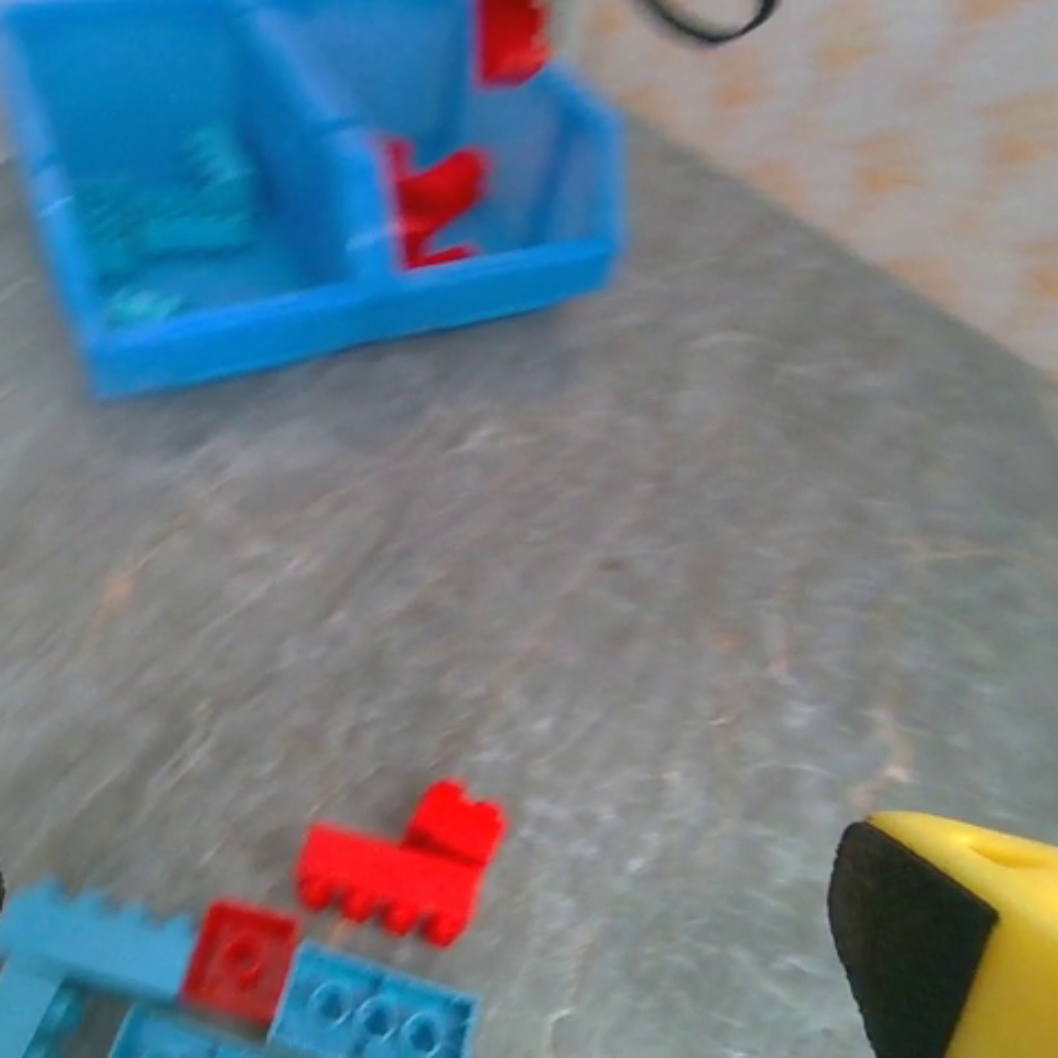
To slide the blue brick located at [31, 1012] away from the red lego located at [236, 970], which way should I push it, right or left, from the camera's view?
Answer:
Left.
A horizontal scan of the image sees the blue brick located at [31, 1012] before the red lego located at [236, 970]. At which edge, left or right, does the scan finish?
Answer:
Right.
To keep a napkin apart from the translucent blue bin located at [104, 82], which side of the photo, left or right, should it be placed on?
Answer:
Right.
